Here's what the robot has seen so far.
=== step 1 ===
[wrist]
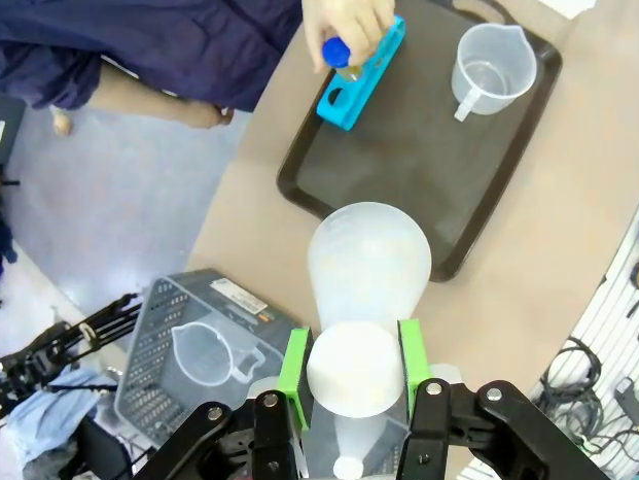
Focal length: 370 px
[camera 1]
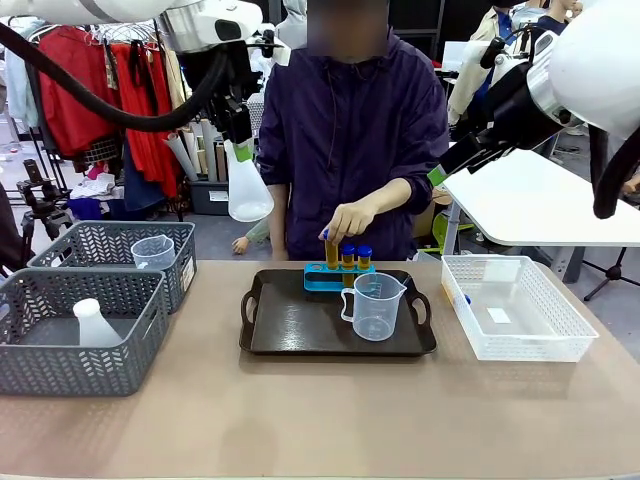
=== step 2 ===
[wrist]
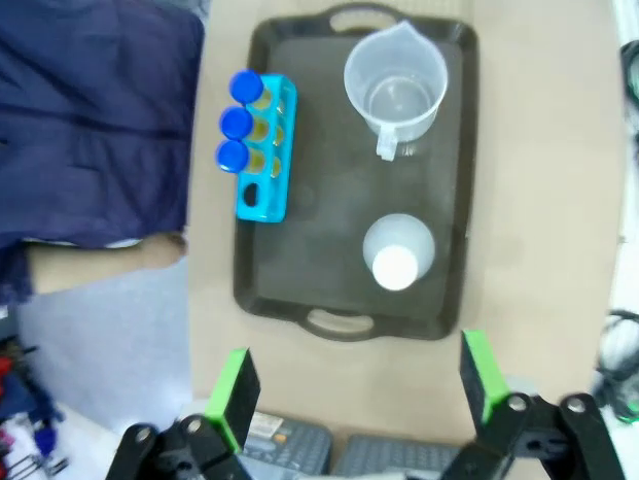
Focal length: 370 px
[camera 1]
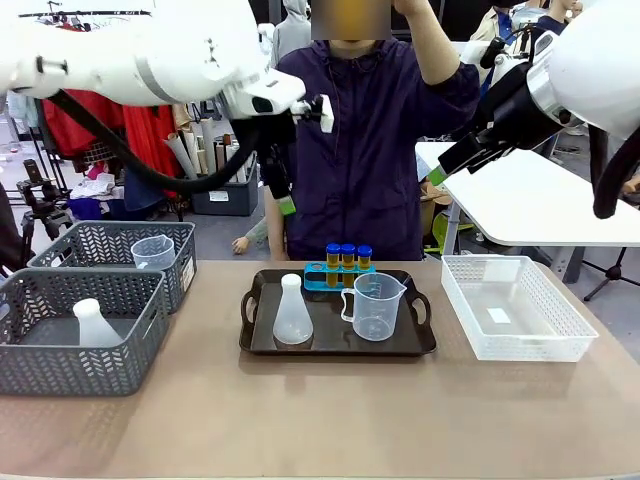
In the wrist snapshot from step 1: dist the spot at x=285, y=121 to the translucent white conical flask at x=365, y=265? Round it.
41 cm.
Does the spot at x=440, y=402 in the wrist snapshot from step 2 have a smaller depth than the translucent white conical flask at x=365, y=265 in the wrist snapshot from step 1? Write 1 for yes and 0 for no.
0
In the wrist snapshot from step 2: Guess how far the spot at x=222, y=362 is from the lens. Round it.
53 cm.
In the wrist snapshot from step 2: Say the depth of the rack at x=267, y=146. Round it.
41 cm.
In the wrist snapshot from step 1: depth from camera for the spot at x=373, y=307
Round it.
16 cm.
